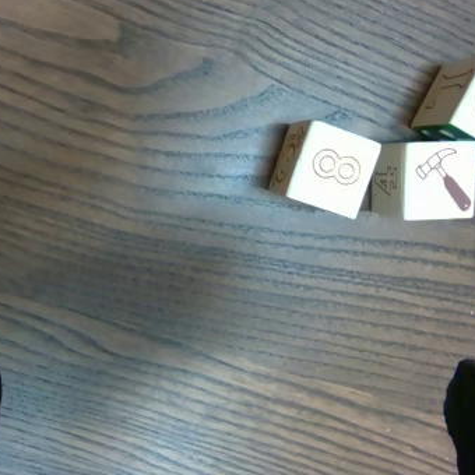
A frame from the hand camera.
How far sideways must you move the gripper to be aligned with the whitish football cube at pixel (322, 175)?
Roughly 5 cm to the right for the whitish football cube at pixel (322, 175).
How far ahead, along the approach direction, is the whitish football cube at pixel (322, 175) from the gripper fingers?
Approx. 9 cm.
